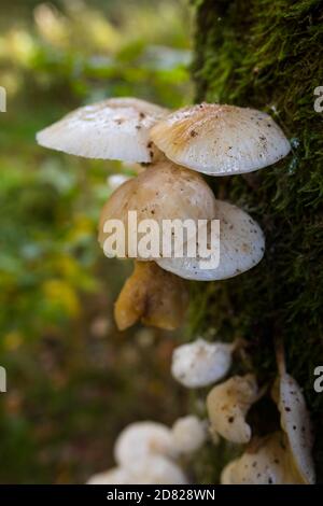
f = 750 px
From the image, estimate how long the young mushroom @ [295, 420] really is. 6.2 centimetres
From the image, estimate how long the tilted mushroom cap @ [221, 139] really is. 5.6 centimetres
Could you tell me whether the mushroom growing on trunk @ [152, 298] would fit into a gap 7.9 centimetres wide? Yes
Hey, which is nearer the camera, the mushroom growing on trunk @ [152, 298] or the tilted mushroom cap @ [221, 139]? The tilted mushroom cap
